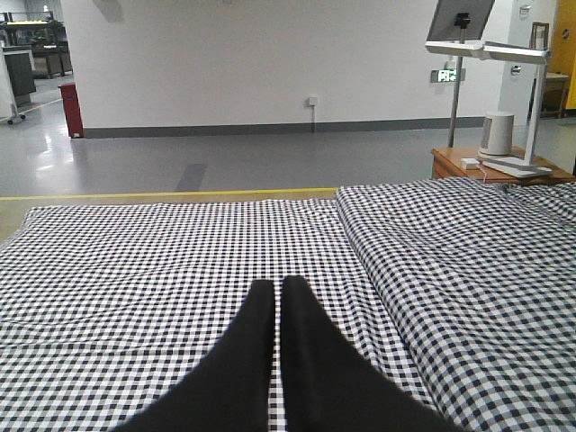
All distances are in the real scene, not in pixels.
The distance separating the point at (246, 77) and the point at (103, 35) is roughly 1.34 meters.
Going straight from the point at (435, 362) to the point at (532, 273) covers 0.31 meters.
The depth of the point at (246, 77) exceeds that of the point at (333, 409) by 4.21 meters.
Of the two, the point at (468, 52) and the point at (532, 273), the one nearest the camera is the point at (532, 273).
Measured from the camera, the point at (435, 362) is 0.68 meters away.
